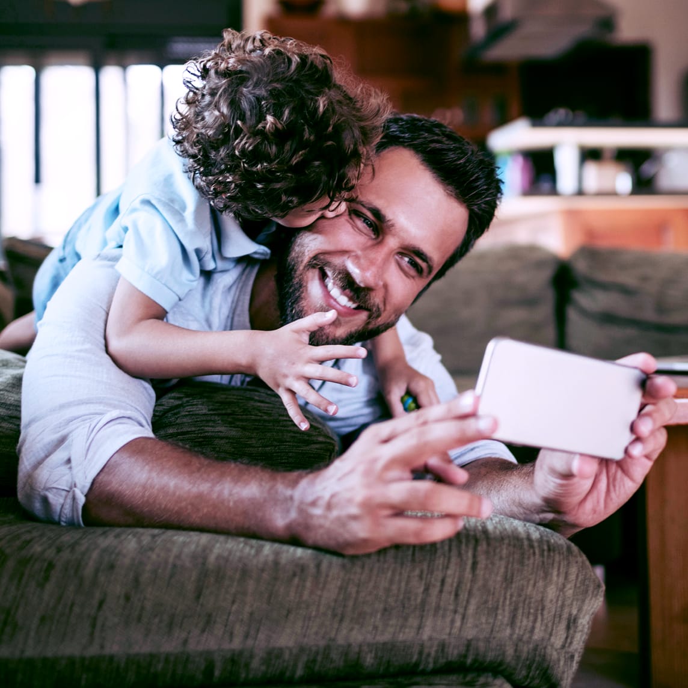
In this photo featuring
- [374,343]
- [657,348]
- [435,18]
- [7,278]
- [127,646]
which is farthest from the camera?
[435,18]

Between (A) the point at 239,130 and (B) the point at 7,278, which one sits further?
(B) the point at 7,278

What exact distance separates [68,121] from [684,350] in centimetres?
558

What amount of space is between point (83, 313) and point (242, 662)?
56cm

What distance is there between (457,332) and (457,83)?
4.16 metres

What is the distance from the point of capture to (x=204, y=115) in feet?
3.87

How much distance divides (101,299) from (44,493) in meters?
0.33

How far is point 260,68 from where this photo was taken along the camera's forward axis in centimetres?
116

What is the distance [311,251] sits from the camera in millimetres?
1237

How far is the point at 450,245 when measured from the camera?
134 cm

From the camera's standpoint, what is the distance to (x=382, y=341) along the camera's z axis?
1.37 meters

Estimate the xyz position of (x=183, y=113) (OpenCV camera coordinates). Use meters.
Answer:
(-0.28, -0.40, 1.25)

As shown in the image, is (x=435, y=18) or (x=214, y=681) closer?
(x=214, y=681)

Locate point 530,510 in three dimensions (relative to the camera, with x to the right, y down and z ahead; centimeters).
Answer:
(24, 21, 91)

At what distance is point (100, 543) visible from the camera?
2.42 feet

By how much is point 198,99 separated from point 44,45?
19.1ft

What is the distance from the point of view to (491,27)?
4.80 m

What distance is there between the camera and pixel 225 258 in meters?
1.20

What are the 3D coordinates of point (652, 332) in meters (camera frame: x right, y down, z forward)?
(1.08, -0.04, 2.52)

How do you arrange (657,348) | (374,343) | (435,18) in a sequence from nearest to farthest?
(374,343), (657,348), (435,18)

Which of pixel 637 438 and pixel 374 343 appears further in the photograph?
pixel 374 343

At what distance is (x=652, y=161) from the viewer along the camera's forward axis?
5379 mm

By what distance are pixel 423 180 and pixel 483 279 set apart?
143 centimetres
